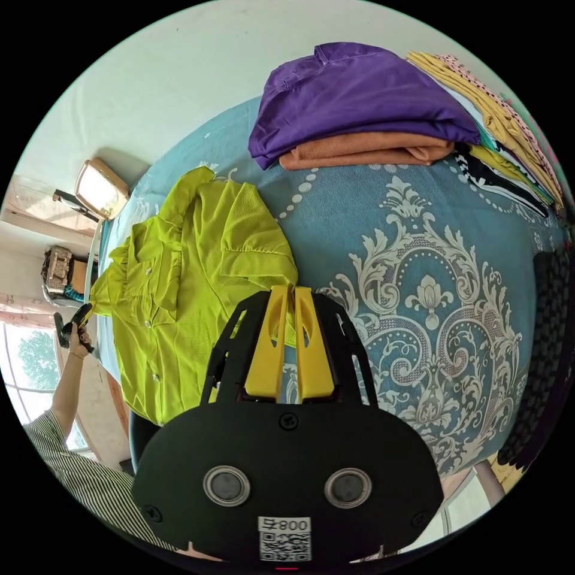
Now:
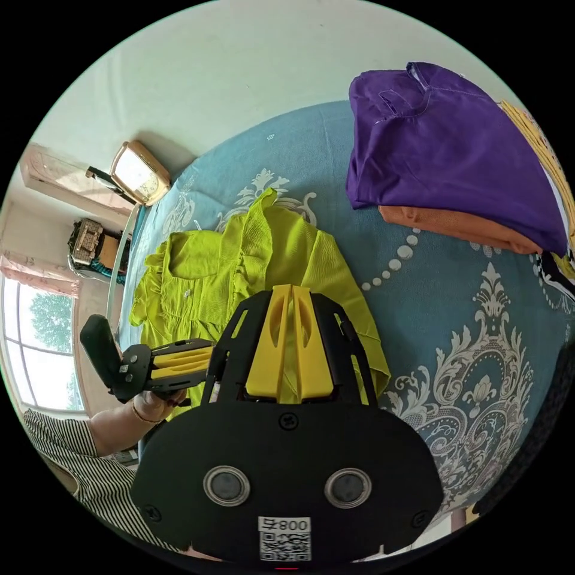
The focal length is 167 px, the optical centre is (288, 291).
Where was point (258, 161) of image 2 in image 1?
[197, 156]
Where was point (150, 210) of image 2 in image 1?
[113, 223]
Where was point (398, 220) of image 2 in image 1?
[294, 165]
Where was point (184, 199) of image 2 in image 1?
[141, 203]
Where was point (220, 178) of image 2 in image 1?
[169, 177]
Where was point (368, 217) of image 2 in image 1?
[275, 172]
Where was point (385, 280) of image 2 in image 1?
[289, 212]
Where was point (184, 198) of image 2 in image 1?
[141, 202]
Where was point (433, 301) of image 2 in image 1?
[335, 216]
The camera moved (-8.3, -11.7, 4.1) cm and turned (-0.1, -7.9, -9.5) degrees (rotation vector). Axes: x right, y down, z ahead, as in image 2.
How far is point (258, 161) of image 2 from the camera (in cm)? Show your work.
Same point in image 1: (197, 156)
Lens distortion: too large to triangulate
Depth by eye ≈ 39.9 cm
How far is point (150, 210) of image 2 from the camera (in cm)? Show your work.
Same point in image 1: (113, 223)
Lens distortion: too large to triangulate
Depth by eye ≈ 85.9 cm
